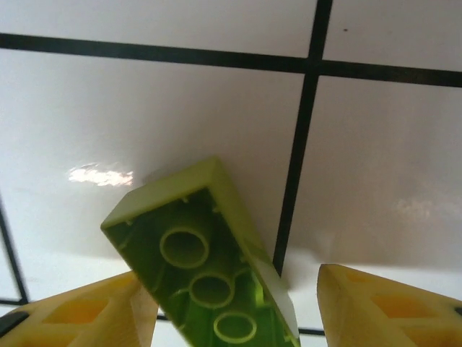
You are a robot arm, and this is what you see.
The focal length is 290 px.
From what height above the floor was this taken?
81 millimetres.
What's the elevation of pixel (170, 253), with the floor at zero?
23 millimetres.
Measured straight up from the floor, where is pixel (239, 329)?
21 millimetres.
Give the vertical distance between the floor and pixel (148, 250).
21 millimetres.
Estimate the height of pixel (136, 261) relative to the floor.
24 millimetres.
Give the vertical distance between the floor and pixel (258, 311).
21 millimetres.
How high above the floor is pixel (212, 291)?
23 millimetres.
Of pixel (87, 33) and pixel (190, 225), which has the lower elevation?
Pixel (87, 33).
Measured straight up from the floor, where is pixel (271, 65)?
0 millimetres.
